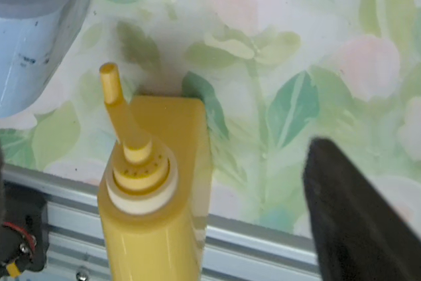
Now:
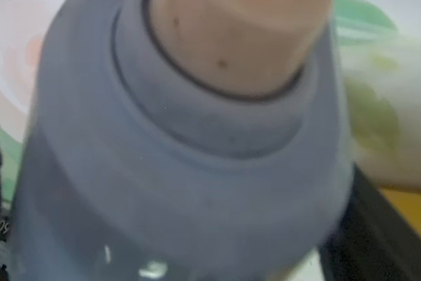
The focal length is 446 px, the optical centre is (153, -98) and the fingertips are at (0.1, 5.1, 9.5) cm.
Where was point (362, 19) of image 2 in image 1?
out of view
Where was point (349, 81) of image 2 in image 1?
[130, 26]
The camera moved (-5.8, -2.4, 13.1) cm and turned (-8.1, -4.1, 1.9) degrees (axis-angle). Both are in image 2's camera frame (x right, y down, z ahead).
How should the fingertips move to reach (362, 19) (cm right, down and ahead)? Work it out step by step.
Match in image 1: out of view, so can't triangulate
Depth by eye: about 13.6 cm
Right of the camera: about 6.4 cm
Down from the camera: about 3.3 cm
Offset = (right, down, depth) - fingertips = (6.4, 3.3, 13.6) - (0.1, 5.1, 9.5) = (6.3, -1.8, 4.1) cm
Would closing now pinch that exact spot? no
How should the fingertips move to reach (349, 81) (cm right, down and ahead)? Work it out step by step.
Match in image 1: (130, 26)
Lens distortion: small
Without the rotation = (130, 26) rotated by (8.1, 4.1, -1.9) degrees = (165, -40)
Parallax in x = 165 - 349 = -184 px
Pixels from centre = 165 - 153 = 12 px
Depth = (focal length * move right - pixels from centre * move ahead) / parallax = (446 * (-5.8) - 12 * 13.1) / (-184) = (-2586.8 - 157.2) / (-184) = -2744 / (-184) = 14.9 cm
Right of the camera: about 6.6 cm
Down from the camera: about 5.5 cm
Offset = (right, down, depth) - fingertips = (6.6, 5.5, 14.9) - (0.1, 5.1, 9.5) = (6.5, 0.4, 5.4) cm
Would closing now pinch that exact spot? no
